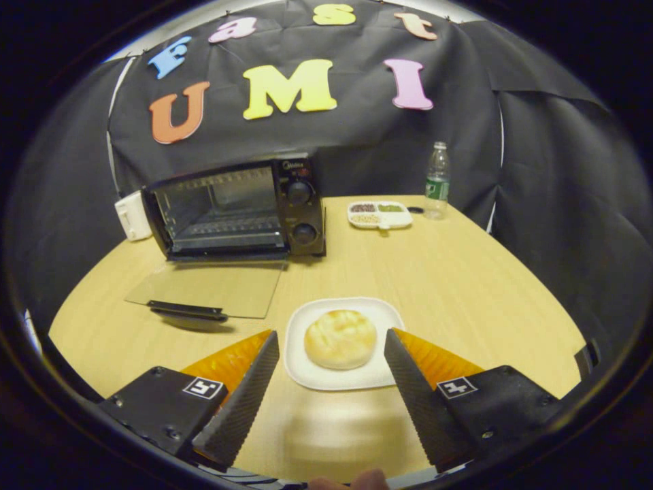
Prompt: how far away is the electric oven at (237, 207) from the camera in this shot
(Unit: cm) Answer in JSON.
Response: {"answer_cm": 55.6}

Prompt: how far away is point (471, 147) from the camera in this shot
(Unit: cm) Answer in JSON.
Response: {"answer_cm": 67.9}

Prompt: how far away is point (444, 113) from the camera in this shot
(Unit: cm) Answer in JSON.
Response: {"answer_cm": 62.8}

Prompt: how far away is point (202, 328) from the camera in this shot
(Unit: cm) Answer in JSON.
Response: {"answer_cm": 25.2}

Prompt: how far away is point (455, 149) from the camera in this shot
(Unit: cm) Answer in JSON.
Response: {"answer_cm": 69.3}

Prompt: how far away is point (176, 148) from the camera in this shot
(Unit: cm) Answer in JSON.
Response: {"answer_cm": 66.9}

